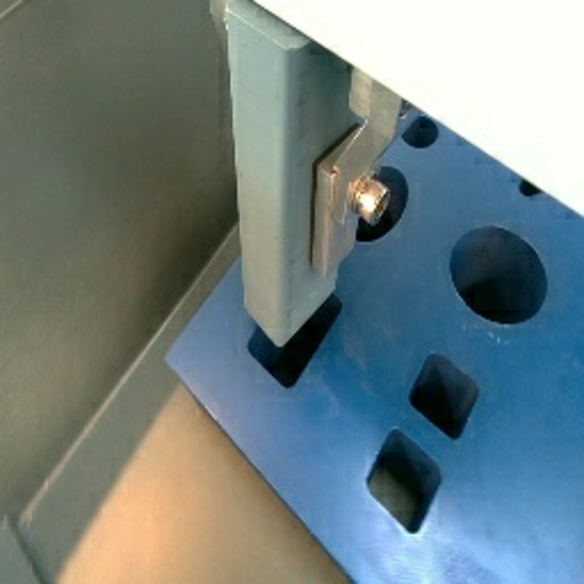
### What's the additional depth of pixel 327,201 compared with pixel 457,108?
Looks like 4.7 centimeters.

### What's the additional depth of pixel 539,208 compared with pixel 420,528?
Looks like 5.0 centimeters.

### What's the additional depth of pixel 117,459 compared with pixel 327,92?
Looks like 10.9 centimeters.

### Pixel 153,44 is how far from the camera?
Approximately 19.9 centimeters.

### Estimate, in the real 3D scene, the distance from pixel 153,44 to pixel 539,208.
I'd say 21.8 centimeters.

